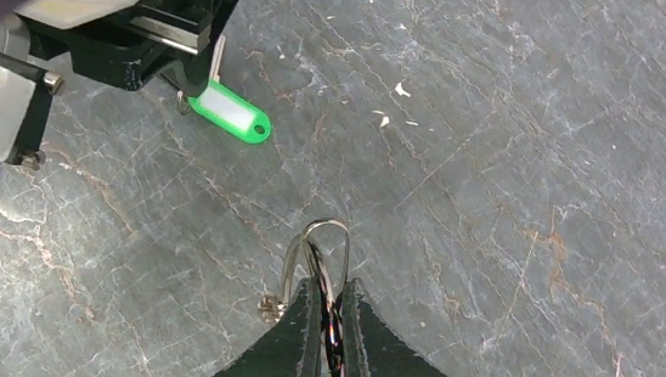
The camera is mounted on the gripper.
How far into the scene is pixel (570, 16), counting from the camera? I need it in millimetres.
Estimated at 386 millimetres.

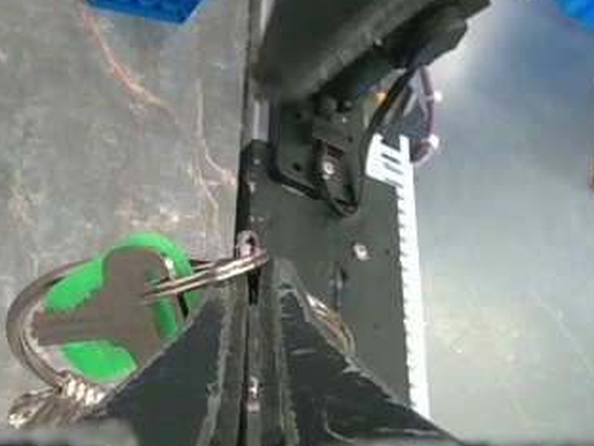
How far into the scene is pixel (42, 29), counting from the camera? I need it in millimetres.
Estimated at 443 millimetres.

